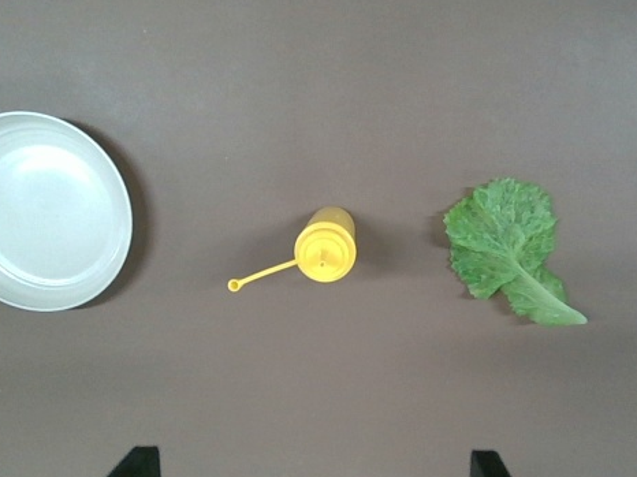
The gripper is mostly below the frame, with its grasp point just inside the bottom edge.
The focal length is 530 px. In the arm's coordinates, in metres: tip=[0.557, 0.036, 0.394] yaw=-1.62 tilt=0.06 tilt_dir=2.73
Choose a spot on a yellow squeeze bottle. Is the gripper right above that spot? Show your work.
Yellow squeeze bottle: at (326, 250)
Spot straight below the gripper: (348, 262)
Offset right in the image ~ -0.014 m
Offset up in the image ~ 0.033 m
Image right, in the arm's axes = (cos(yaw), sin(yaw)) = (cos(-1.62), sin(-1.62)) = (-0.049, -0.999)
Image up, in the arm's axes = (-sin(yaw), cos(yaw)) = (0.999, -0.049)
Move = offset right * image right + offset up * image up = -0.014 * (-0.049, -0.999) + 0.033 * (0.999, -0.049) = (0.034, 0.012) m
Target = tip + move = (0.557, 0.036) + (0.034, 0.012) = (0.591, 0.048) m
Length of the move = sqrt(0.034**2 + 0.012**2) = 0.036 m
Lined up (within 0.02 m)? 0.036 >= 0.02, so no
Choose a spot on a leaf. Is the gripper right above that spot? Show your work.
Leaf: at (502, 226)
Spot straight below the gripper: (348, 262)
Offset right in the image ~ 0.153 m
Offset up in the image ~ 0.039 m
Image right, in the arm's axes = (cos(yaw), sin(yaw)) = (cos(-1.62), sin(-1.62)) = (-0.049, -0.999)
Image up, in the arm's axes = (-sin(yaw), cos(yaw)) = (0.999, -0.049)
Move = offset right * image right + offset up * image up = 0.153 * (-0.049, -0.999) + 0.039 * (0.999, -0.049) = (0.031, -0.155) m
Target = tip + move = (0.557, 0.036) + (0.031, -0.155) = (0.588, -0.119) m
Length of the move = sqrt(0.031**2 + (-0.155)**2) = 0.158 m
Lined up (within 0.02 m)? 0.158 >= 0.02, so no
